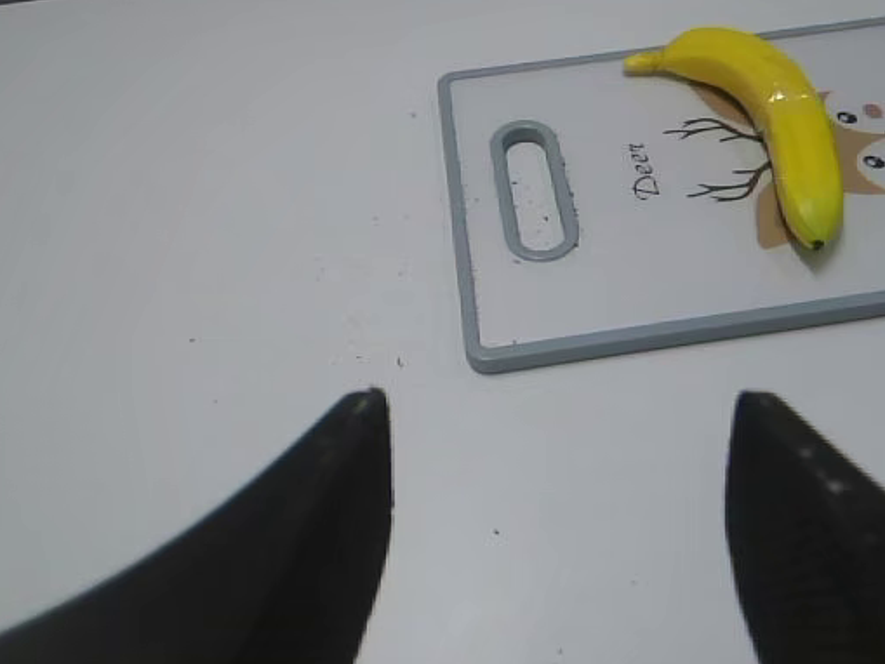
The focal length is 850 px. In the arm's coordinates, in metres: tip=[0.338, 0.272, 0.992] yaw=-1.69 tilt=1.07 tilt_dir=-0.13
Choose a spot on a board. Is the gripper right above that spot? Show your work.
Board: pixel (592, 287)
Spot straight below the gripper: below the picture
Gap right in the picture ~ 0.028 m
Gap up in the picture ~ 0.210 m
Picture right, in the arm's axes = (cos(yaw), sin(yaw)) = (cos(-1.69), sin(-1.69)) = (-0.119, -0.993)
Picture up, in the arm's axes = (-sin(yaw), cos(yaw)) = (0.993, -0.119)
Move = gap right * picture right + gap up * picture up = 0.028 * (-0.119, -0.993) + 0.210 * (0.993, -0.119) = (0.205, -0.053) m
Target = tip + move = (0.338, 0.272) + (0.205, -0.053) = (0.543, 0.219) m
Distance to move = sqrt(0.205**2 + (-0.053)**2) = 0.212 m
Lined up (within 0.02 m)? 0.212 >= 0.02, so no
